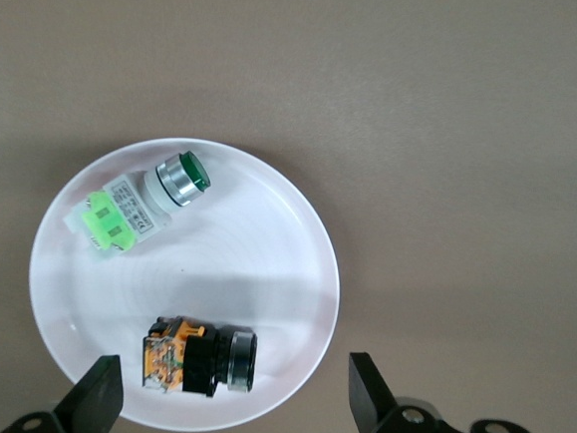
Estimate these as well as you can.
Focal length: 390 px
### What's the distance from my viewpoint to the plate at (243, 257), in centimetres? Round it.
24 cm.

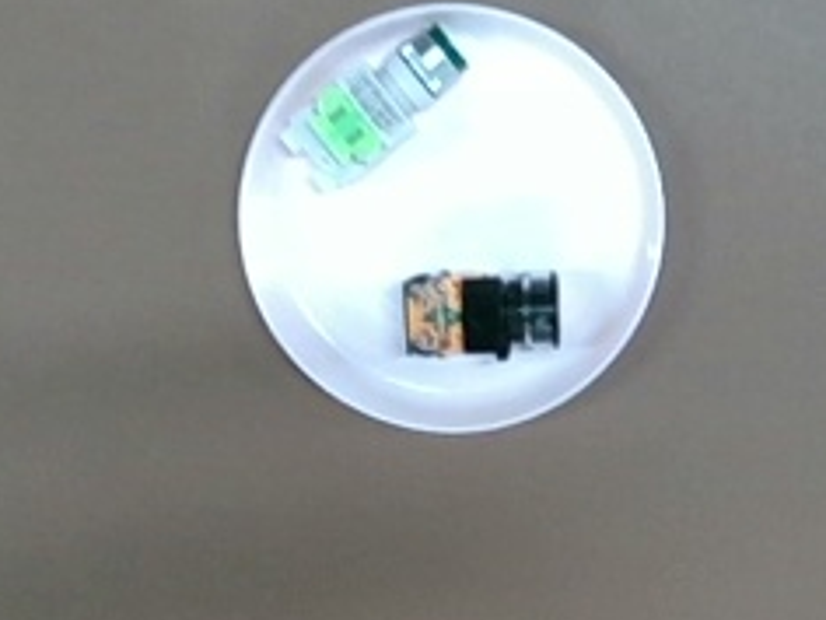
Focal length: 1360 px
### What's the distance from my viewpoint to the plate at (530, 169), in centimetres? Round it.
60 cm.

